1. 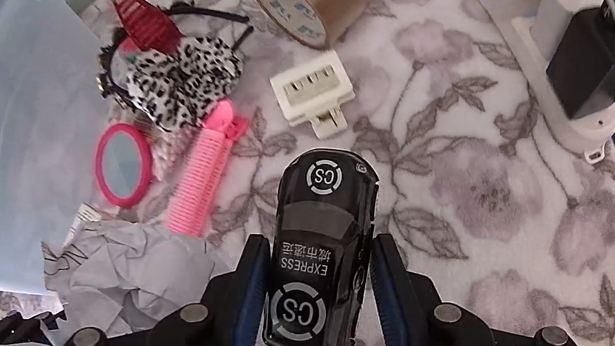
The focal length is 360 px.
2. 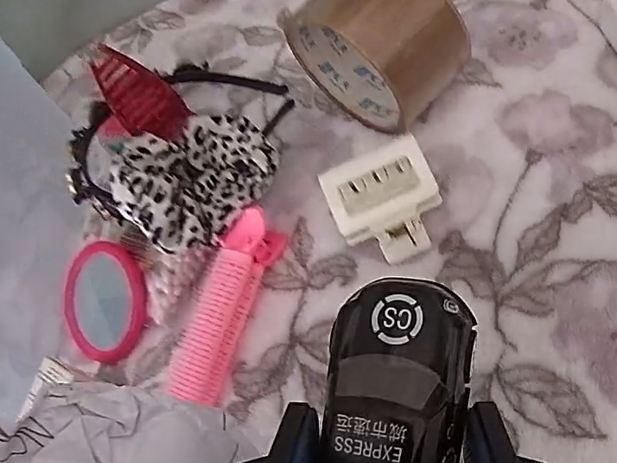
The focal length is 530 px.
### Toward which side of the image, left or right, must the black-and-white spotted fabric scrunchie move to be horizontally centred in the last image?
right

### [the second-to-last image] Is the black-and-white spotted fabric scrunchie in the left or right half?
left

